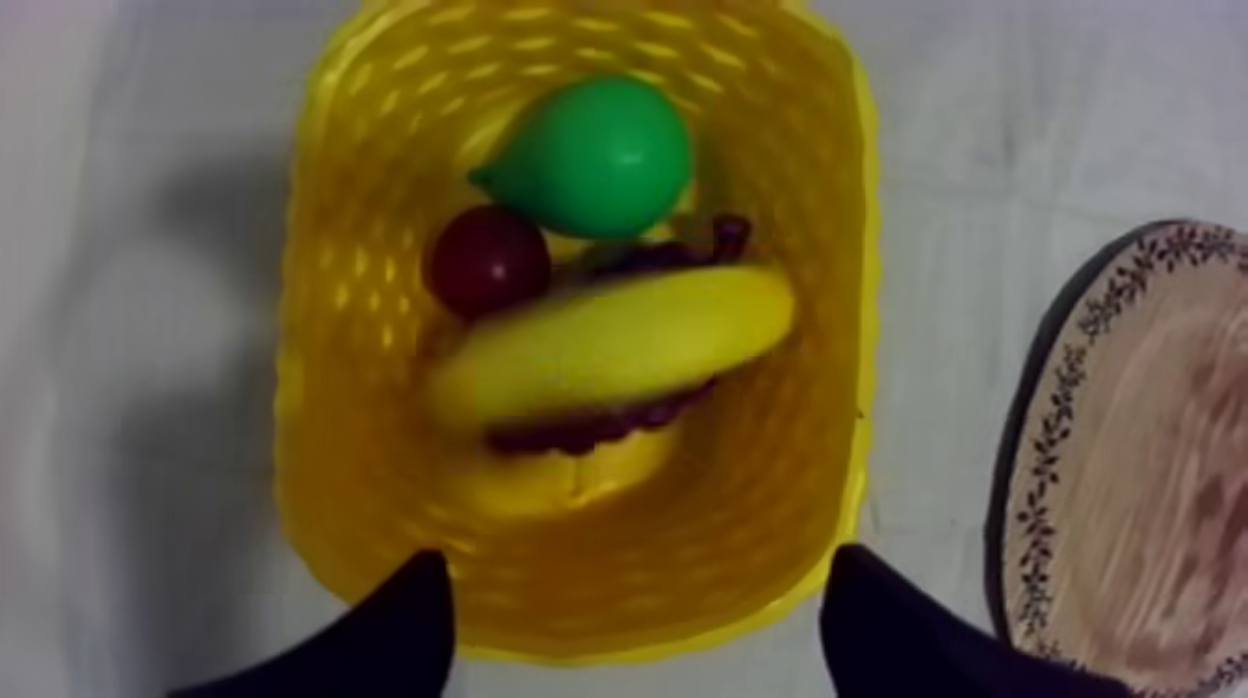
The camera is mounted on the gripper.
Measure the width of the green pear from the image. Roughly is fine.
Approximately 3 in.
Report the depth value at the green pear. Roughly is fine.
Approximately 11 in.
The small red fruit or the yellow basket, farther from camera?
The small red fruit.
